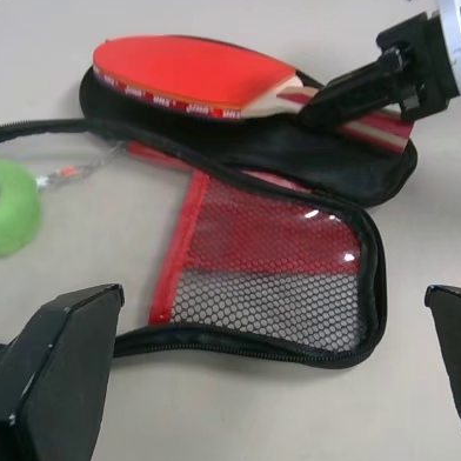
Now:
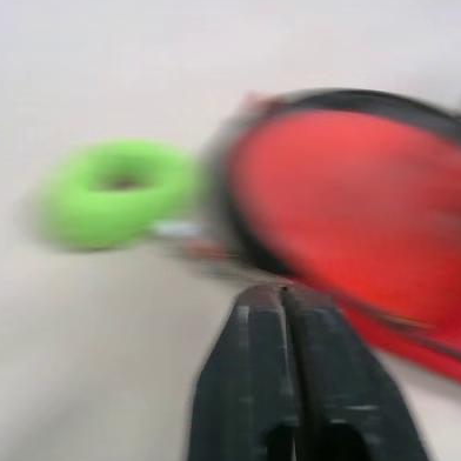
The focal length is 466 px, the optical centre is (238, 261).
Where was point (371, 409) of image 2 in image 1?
on the gripper
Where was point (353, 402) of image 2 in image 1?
on the gripper
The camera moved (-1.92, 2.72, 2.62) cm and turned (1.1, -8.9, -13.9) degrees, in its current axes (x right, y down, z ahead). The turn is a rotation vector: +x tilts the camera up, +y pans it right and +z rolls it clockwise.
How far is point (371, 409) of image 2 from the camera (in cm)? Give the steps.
Match in image 1: it moves with the camera, so can't triangulate
Depth ≈ 6.2 cm
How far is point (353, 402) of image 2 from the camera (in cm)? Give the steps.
Match in image 1: it moves with the camera, so can't triangulate
Depth ≈ 6.3 cm
